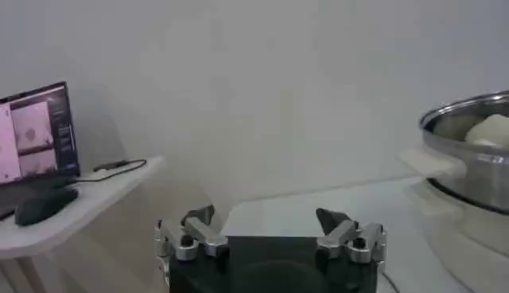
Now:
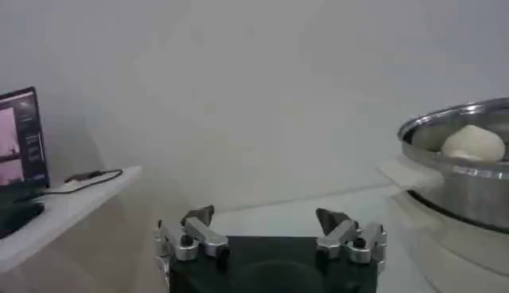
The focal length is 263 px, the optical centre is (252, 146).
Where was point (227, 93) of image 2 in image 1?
[245, 84]
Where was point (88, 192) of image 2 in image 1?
[116, 180]
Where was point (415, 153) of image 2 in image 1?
[436, 141]
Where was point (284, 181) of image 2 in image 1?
[302, 172]
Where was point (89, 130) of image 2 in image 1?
[114, 121]
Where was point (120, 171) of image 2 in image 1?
[144, 161]
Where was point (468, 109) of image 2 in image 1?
[493, 98]
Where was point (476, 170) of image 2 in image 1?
[501, 158]
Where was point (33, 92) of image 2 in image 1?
[63, 87]
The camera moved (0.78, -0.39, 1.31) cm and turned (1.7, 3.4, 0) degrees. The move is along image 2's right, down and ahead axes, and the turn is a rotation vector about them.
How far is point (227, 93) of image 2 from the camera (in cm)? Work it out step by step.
Same point in image 1: (245, 84)
Lens distortion: small
With the camera's turn undone = (245, 84) rotated by (-1.7, -3.4, 0) degrees = (229, 92)
Shift in x = 229 - 227 = 2 px, too small to triangulate
Depth by eye: about 68.0 cm
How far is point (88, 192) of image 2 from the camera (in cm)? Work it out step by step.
Same point in image 1: (116, 180)
Lens distortion: small
With the camera's turn undone = (116, 180) rotated by (-1.7, -3.4, 0) degrees = (95, 189)
Shift in x = 95 - 88 = 7 px, too small to triangulate
Depth by eye: about 54.6 cm
